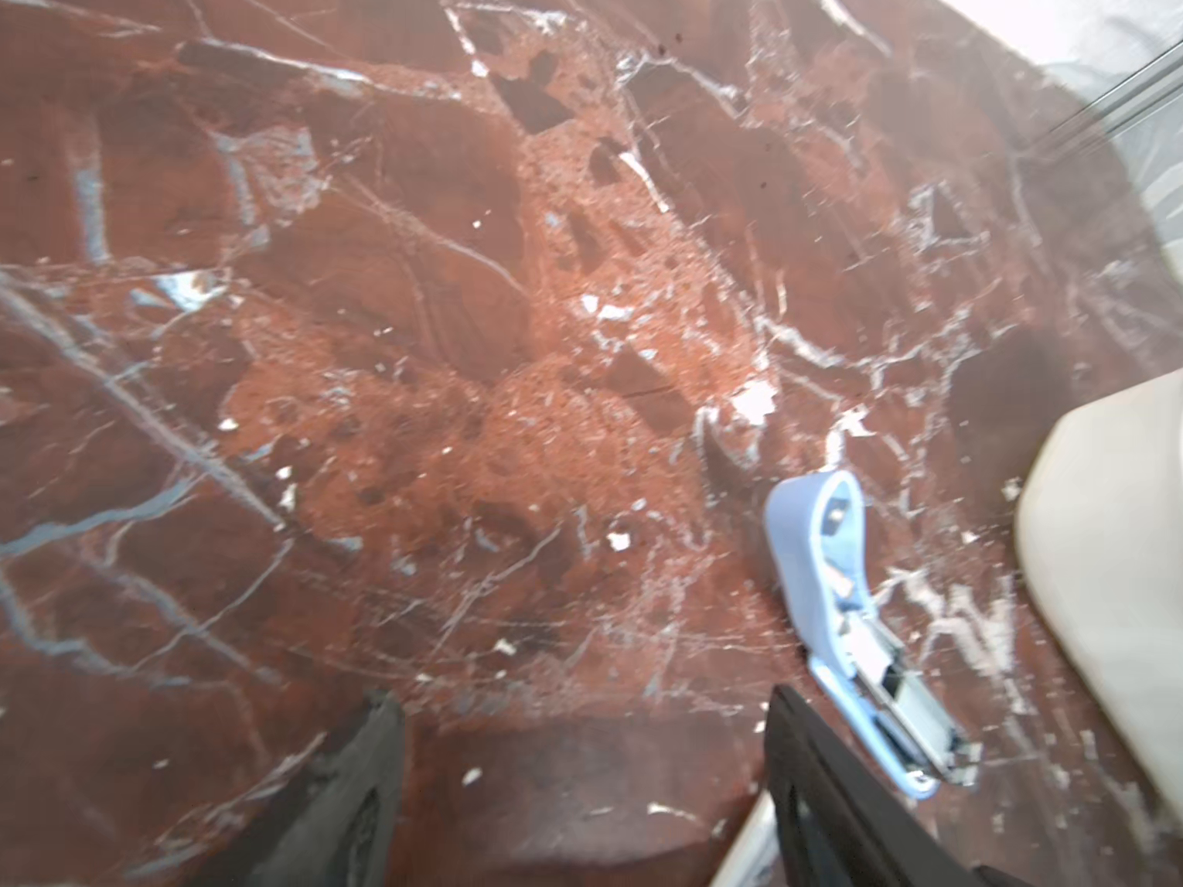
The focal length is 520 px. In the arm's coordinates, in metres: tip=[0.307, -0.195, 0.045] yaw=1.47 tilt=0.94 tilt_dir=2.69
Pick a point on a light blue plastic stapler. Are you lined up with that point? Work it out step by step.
Light blue plastic stapler: at (917, 743)
Where the gripper would land, going straight down: (509, 706)
Error right in the image ≈ 0.125 m
Error up in the image ≈ -0.012 m
Image right, in the arm's axes = (cos(yaw), sin(yaw)) = (cos(1.47), sin(1.47)) = (0.101, 0.995)
Image up, in the arm's axes = (-sin(yaw), cos(yaw)) = (-0.995, 0.101)
Move = error right × image right + error up × image up = 0.125 × (0.101, 0.995) + (-0.012) × (-0.995, 0.101) = (0.025, 0.123) m
Goal = tip + move = (0.307, -0.195) + (0.025, 0.123) = (0.332, -0.072) m
Length of the move = √(0.025² + 0.123²) = 0.126 m
Lined up (within 0.02 m)? 0.126 ≥ 0.02, so no
